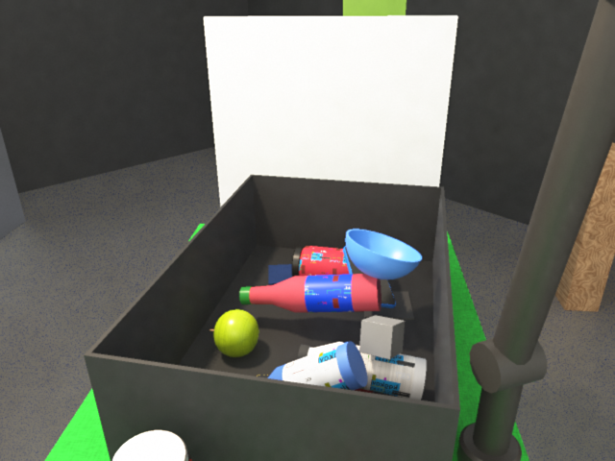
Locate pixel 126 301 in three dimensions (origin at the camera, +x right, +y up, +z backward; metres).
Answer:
(-0.892, -0.348, -2.522)

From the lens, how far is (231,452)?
582 millimetres

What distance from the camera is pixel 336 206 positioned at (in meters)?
1.07

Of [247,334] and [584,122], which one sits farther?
[247,334]

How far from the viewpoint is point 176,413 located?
1.878ft

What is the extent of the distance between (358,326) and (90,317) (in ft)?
6.21

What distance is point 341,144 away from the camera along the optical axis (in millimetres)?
1397

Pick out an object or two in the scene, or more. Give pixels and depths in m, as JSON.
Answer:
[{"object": "bottle", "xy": [319, 294], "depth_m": 0.807}, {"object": "block", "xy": [381, 336], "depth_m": 0.660}, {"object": "bowl", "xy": [377, 261], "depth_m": 0.748}]

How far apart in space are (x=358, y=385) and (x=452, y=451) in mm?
148

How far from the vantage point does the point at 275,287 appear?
33.13 inches

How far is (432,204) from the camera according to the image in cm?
102.8

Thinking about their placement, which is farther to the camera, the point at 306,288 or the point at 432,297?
the point at 432,297

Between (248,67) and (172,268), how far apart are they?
755 millimetres

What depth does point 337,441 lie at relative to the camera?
53.8cm

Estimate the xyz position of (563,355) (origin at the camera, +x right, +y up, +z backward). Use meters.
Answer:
(1.064, -0.521, -2.129)

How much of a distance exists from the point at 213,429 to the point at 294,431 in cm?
9.4

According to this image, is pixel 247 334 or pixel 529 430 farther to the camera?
pixel 529 430

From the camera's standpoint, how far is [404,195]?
1033 millimetres
